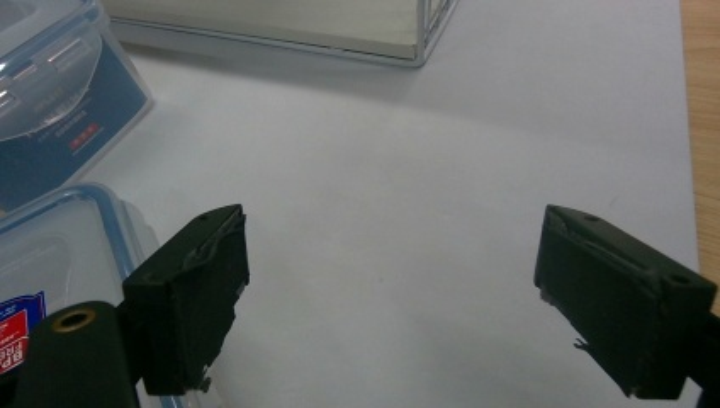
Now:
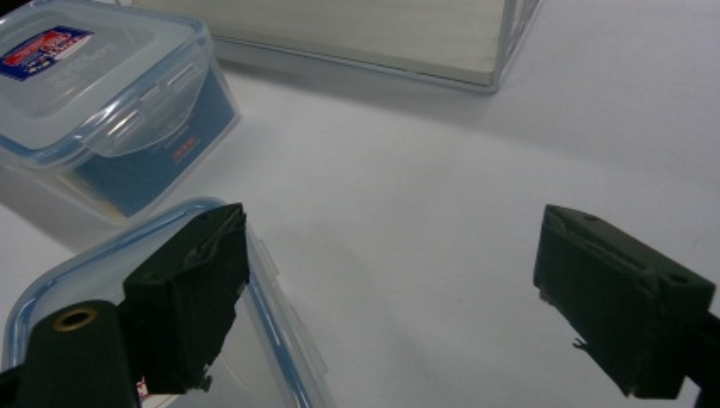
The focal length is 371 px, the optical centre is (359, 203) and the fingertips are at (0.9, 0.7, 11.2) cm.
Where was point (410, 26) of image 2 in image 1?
[333, 2]
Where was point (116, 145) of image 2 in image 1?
out of view
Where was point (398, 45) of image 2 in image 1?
[320, 21]
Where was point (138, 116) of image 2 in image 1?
[10, 97]
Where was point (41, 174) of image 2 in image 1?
out of view
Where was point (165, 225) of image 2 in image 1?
[34, 215]
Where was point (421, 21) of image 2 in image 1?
out of view
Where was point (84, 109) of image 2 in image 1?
out of view
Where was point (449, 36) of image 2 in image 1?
[372, 11]
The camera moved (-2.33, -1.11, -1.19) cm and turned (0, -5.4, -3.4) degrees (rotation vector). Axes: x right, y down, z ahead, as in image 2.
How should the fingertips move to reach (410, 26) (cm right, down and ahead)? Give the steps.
Same point in image 1: (333, 2)
Lens distortion: small
Without the rotation = (333, 2) rotated by (0, 5.4, 3.4) degrees = (380, 2)
Disparity in x = 380 - 410 = -30 px
Pixels from centre = 380 - 359 = 21 px
Depth = (focal length × move right - pixels from centre × move ahead) / disparity = (371 × (-2.33) - 21 × (-1.19)) / (-30) = (-864.43 - (-24.99)) / (-30) = -839.44 / (-30) = 28.0 cm
Right of the camera ≈ 3.9 cm
Down from the camera ≈ -13.5 cm
Offset = (right, down, depth) - fingertips = (3.9, -13.5, 28.0) - (0.9, 0.7, 11.2) = (3.0, -14.2, 16.8) cm
Between the fingers? no
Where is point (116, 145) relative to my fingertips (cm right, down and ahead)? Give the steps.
Same point in image 1: out of view, so can't triangulate
Estimated depth ≈ 19.6 cm
Right of the camera ≈ -13.0 cm
Down from the camera ≈ -3.1 cm
Offset = (right, down, depth) - fingertips = (-13.0, -3.1, 19.6) - (0.9, 0.7, 11.2) = (-13.9, -3.8, 8.4) cm
Between the fingers? no
